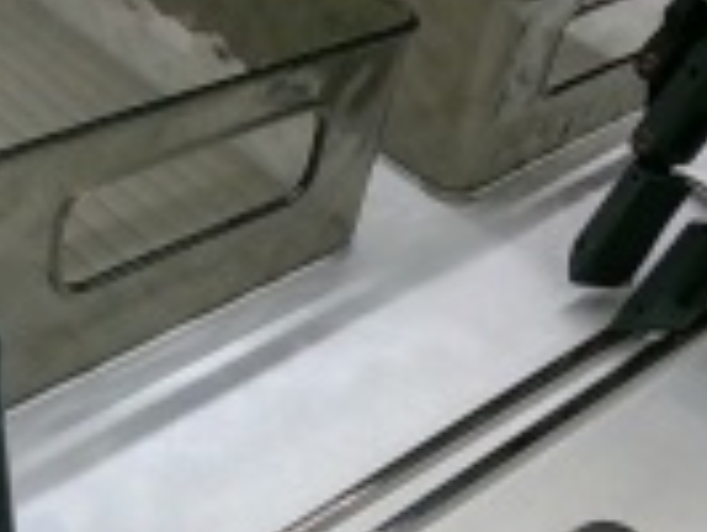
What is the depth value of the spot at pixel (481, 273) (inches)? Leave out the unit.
14.0
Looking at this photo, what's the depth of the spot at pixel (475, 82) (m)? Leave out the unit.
0.360
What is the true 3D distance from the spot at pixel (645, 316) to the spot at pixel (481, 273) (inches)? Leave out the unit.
2.1
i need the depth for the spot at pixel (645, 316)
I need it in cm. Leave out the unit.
33.2
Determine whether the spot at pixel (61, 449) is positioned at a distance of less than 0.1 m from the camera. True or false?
false
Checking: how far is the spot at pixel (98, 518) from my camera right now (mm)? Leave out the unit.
253
